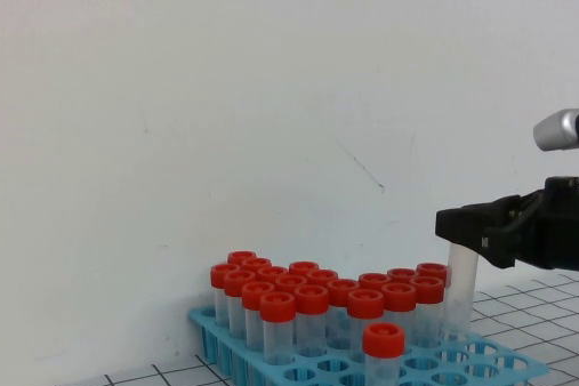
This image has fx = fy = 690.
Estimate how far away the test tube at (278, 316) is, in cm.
58.6
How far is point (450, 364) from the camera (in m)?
0.58
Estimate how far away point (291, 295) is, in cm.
59.7
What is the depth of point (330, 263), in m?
0.75
